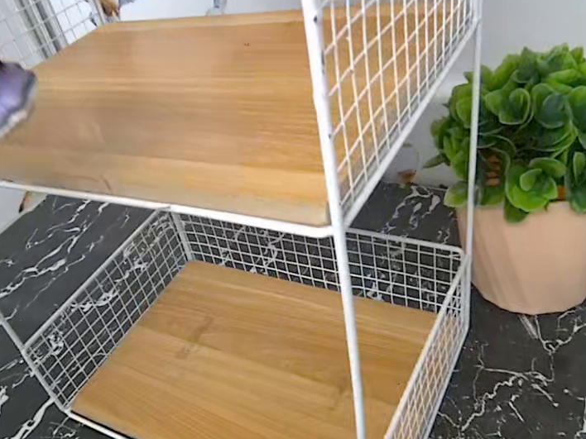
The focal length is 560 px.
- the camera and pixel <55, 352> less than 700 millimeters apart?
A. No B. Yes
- B. Yes
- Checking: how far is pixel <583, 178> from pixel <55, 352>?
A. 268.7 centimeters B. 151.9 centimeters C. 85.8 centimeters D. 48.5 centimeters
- D. 48.5 centimeters
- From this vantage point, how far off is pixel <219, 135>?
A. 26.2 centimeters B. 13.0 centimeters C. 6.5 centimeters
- A. 26.2 centimeters
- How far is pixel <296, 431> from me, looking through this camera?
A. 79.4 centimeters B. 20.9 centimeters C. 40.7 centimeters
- C. 40.7 centimeters
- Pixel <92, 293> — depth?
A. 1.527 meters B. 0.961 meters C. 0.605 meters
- C. 0.605 meters
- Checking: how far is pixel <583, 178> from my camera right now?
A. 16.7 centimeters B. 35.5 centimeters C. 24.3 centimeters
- B. 35.5 centimeters
